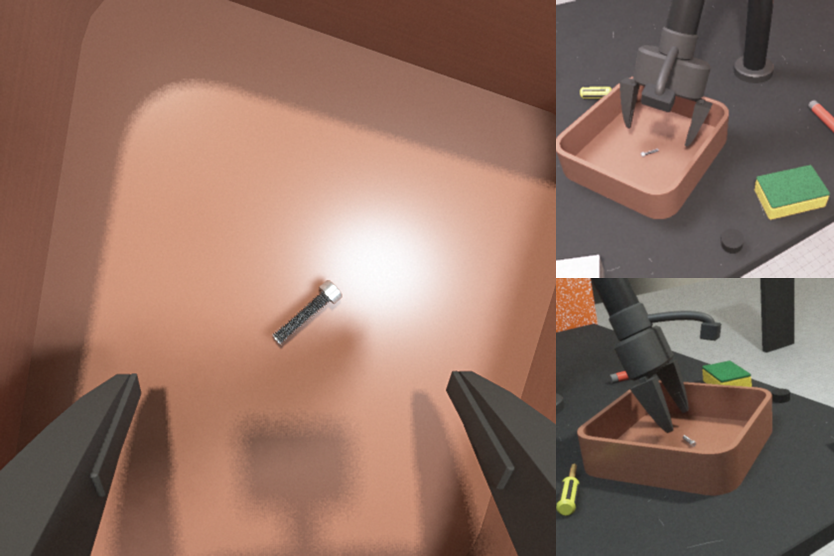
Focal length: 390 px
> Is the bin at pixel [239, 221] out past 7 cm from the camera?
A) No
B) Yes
B
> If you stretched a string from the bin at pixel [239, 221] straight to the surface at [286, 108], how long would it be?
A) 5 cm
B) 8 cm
A
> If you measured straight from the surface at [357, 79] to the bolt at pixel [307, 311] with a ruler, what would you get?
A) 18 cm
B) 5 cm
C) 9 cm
C
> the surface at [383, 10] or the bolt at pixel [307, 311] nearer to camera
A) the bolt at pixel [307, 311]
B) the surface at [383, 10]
B
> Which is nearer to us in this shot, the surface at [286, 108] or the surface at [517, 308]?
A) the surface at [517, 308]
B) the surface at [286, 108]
B
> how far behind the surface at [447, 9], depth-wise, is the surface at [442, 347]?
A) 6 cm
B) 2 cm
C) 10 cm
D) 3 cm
A
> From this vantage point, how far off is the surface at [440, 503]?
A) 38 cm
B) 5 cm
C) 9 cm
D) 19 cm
D
